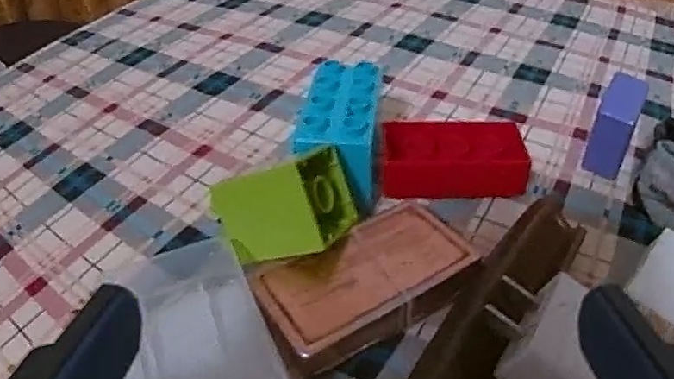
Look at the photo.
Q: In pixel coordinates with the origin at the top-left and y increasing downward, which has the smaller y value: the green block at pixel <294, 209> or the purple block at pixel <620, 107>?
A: the purple block
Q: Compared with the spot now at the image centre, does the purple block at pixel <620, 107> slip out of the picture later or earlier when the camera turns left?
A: earlier
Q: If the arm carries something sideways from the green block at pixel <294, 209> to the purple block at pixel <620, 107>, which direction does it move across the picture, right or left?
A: right
